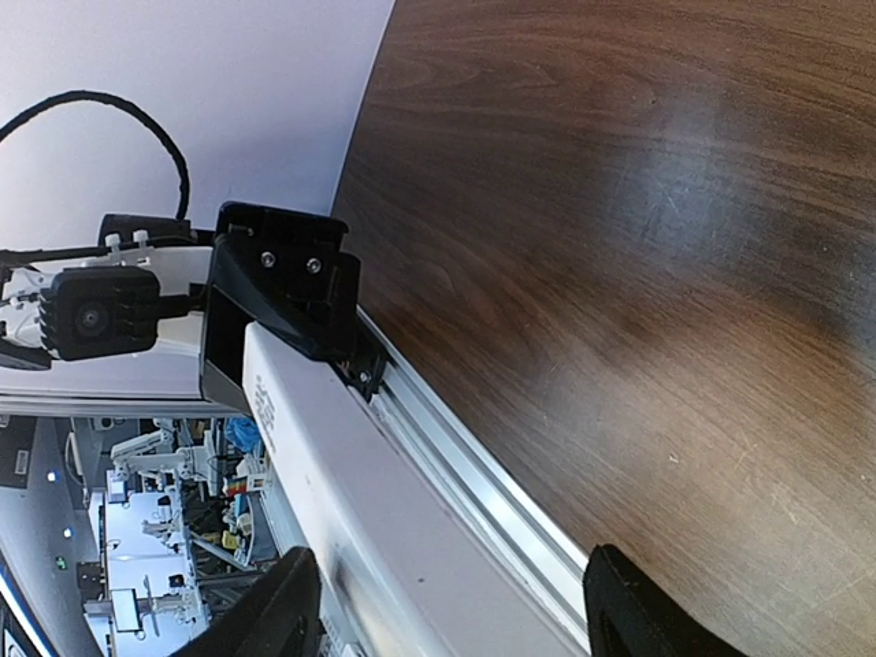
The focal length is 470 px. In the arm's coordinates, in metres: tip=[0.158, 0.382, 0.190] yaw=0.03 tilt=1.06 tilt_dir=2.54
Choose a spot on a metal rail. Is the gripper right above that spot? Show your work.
Metal rail: pixel (466, 466)
Where the gripper would land: (452, 574)
Offset right in the picture ≈ -0.220 m (measured in the arm's xy plane; from this camera angle, the point appears right of the landing spot)
Offset up in the picture ≈ -0.023 m (measured in the arm's xy plane; from this camera angle, the point appears above the landing spot)
Picture right, in the arm's axes = (cos(yaw), sin(yaw)) = (cos(0.03), sin(0.03)) = (1.000, 0.030)
Picture up, in the arm's axes = (-sin(yaw), cos(yaw)) = (-0.030, 1.000)
Move = offset right * picture right + offset up * picture up = -0.220 * (1.000, 0.030) + (-0.023) * (-0.030, 1.000) = (-0.219, -0.030) m
Goal = tip + move = (0.158, 0.382) + (-0.219, -0.030) = (-0.061, 0.352) m
Distance to move = sqrt((-0.219)^2 + (-0.030)^2) = 0.221 m
Lined up (within 0.02 m)? 0.221 >= 0.02, so no
